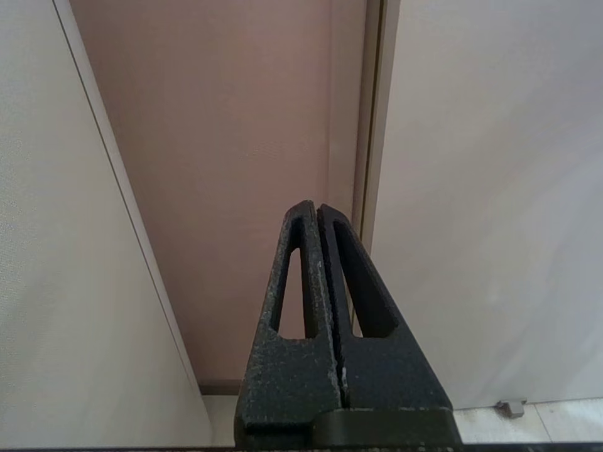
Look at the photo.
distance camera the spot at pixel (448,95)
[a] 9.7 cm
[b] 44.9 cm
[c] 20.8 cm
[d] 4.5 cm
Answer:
b
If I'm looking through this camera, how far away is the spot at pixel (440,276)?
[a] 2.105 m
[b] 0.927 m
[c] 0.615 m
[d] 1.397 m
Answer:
c
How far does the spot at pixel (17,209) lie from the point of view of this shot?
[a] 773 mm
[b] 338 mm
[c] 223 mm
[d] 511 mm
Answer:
b
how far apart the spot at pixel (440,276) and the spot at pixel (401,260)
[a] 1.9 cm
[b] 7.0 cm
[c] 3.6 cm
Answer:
b
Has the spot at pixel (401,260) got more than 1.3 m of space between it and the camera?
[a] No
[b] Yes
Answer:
a
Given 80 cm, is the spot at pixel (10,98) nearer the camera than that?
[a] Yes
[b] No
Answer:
a
